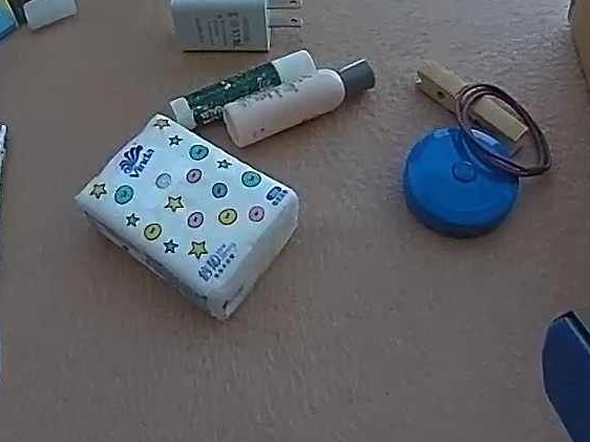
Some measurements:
**For a robot that picked up the tissue pack, which way would it carry it to reach the blue round lid, left or right in the frame?**
right

**The clothespin won't move. To reach it, does the white charger go up or down in the image?**
down

**Looking at the picture, would you say the clothespin is left or right of the tissue pack?**
right

**Does the width of the tissue pack fall short of 4 cm? Yes or no?**
No.

**The spot occupied by the blue round lid located at [460, 180] is where the white charger located at [222, 17] needs to end up; what move in the camera's left/right, up/down and forward/back directions gets it there? (in cm) Count right and up and forward as positive.**
10.3, -7.5, -4.9

